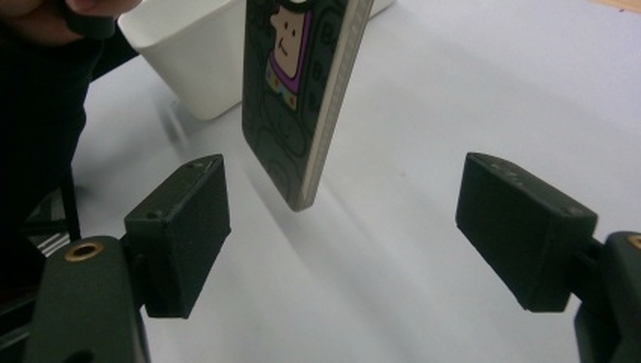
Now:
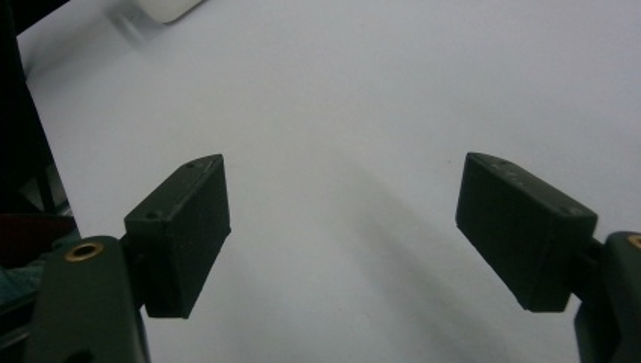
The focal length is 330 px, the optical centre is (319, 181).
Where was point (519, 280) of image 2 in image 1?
on the gripper
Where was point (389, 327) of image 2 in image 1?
out of view
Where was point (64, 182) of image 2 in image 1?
hidden
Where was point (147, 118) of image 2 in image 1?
hidden
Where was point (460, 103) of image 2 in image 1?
[500, 313]
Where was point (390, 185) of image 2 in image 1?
out of view
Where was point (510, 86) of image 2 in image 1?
hidden
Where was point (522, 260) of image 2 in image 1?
on the gripper
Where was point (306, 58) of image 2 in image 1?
[342, 203]
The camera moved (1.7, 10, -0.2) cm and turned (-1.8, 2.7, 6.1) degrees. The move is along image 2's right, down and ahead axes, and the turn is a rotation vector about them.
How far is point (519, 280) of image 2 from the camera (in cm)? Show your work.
Same point in image 1: it moves with the camera, so can't triangulate
Depth by eye ≈ 8.1 cm
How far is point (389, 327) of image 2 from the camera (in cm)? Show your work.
Same point in image 1: out of view, so can't triangulate
Depth by eye ≈ 13.7 cm
